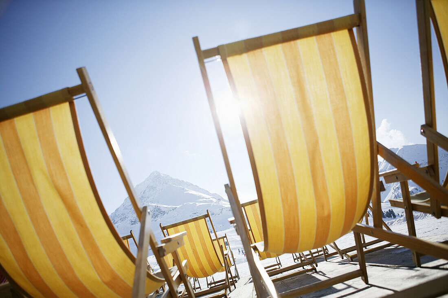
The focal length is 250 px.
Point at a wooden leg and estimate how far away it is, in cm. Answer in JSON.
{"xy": [409, 218], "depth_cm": 133.6}
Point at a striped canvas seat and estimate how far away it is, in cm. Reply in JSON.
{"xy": [304, 134], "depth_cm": 94.7}
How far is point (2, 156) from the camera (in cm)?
96.0
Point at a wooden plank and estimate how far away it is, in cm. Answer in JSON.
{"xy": [297, 33], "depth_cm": 90.1}
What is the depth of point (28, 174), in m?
0.969
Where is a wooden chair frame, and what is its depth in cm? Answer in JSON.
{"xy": [223, 253], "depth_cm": 253.6}
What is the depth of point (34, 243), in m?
0.995
